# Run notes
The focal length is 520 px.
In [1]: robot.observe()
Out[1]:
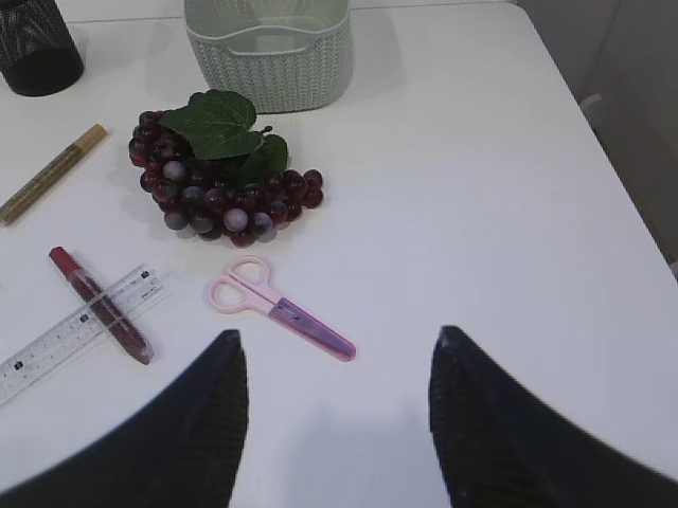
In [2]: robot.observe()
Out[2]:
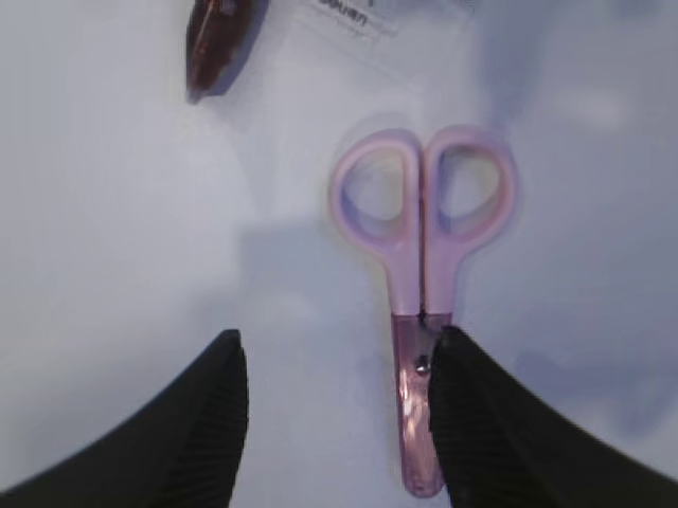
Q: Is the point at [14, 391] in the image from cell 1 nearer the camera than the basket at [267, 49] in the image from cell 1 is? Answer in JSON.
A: {"value": true}
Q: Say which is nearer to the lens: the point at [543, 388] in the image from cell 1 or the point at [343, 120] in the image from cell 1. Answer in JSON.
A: {"value": "point at [543, 388] in the image from cell 1"}
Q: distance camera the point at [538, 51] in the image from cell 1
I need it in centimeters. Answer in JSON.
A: {"value_cm": 58.5}
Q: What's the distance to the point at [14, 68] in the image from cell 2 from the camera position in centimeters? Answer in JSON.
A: {"value_cm": 14.8}
